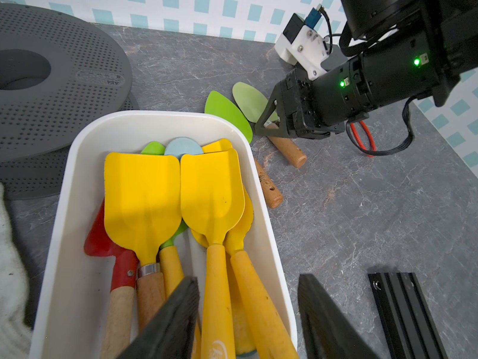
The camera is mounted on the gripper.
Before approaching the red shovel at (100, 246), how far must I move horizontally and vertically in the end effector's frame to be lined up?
left 12.4 centimetres, then down 4.0 centimetres
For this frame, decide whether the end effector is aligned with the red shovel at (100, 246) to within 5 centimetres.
nope
